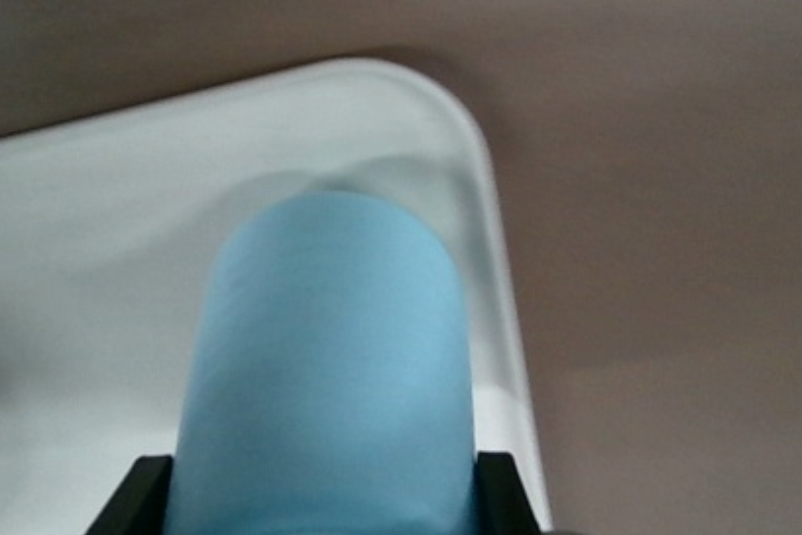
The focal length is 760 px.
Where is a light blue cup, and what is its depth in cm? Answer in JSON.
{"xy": [321, 530], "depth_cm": 11.4}
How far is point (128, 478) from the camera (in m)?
0.146
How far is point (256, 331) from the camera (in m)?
0.151
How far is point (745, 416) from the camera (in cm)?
25.9
